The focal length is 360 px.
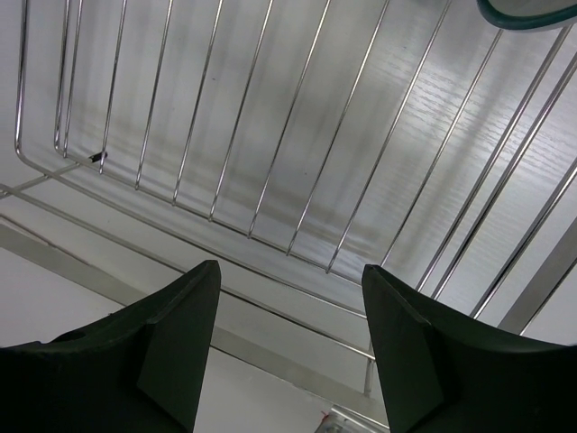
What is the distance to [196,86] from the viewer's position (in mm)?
247

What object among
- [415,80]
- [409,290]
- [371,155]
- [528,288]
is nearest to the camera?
[409,290]

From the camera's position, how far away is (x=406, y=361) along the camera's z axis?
3.67 inches

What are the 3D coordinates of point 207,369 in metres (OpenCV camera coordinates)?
(-0.079, 0.135, 0.320)

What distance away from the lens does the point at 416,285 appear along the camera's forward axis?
0.839 ft

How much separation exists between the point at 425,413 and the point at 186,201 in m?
0.236

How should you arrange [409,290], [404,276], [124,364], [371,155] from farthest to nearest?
[404,276] > [371,155] > [409,290] > [124,364]

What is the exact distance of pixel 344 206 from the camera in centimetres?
24.9

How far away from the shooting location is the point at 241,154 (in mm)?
255

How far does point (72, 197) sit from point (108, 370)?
290 mm

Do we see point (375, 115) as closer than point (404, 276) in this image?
Yes

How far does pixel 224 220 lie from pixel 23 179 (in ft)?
0.623

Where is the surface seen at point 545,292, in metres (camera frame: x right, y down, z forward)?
(0.096, 0.028, 0.135)

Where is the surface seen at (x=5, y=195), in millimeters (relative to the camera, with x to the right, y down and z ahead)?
(-262, -23, 317)

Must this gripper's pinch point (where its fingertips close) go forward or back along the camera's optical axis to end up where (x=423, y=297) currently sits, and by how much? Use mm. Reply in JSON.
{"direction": "back", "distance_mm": 45}

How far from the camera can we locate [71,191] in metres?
0.299

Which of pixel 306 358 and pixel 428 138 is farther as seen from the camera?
pixel 306 358

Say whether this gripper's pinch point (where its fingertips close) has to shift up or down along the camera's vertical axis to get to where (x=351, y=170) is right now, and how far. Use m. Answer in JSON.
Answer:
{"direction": "up", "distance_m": 0.056}

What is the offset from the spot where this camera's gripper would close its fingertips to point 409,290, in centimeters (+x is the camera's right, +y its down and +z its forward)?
(3.8, 0.0, -3.9)

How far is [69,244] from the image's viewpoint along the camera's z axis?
31.7 centimetres

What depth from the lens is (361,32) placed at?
214mm

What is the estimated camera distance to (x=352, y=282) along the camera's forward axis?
26.6cm

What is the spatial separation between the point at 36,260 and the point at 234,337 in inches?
4.27

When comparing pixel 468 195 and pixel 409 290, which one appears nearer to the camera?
pixel 409 290

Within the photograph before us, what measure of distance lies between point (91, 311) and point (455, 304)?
1.044 ft

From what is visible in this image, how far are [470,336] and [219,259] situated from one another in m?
0.233

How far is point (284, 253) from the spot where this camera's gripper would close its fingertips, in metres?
0.122
